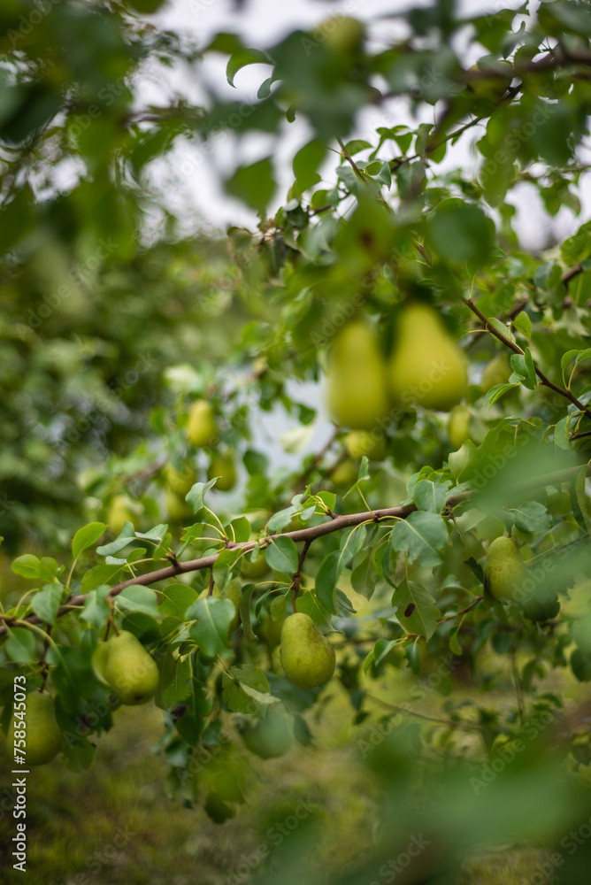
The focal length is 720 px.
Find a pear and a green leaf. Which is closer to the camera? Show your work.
Pear: pixel (425, 362), depth ≈ 59.8 cm
Green leaf: pixel (460, 234), depth ≈ 45.3 cm
Compare the depths: 45.3 < 59.8
Answer: green leaf
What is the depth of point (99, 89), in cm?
40.2
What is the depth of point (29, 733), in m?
0.747
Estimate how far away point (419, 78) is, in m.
0.472
